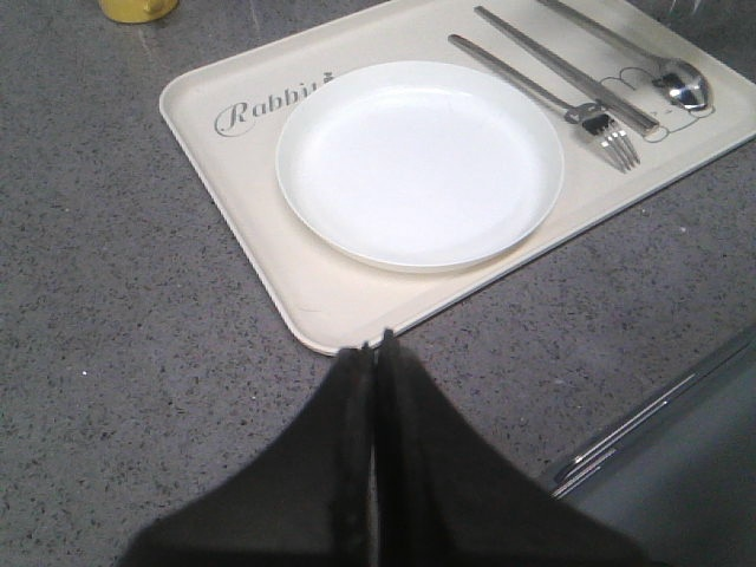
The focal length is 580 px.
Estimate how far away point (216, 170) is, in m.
0.391
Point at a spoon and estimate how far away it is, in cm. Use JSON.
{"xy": [683, 83], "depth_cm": 42.9}
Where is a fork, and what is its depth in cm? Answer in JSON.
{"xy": [592, 117], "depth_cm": 40.6}
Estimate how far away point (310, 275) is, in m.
0.341
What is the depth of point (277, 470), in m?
0.073
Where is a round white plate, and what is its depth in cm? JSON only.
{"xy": [421, 165], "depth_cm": 38.7}
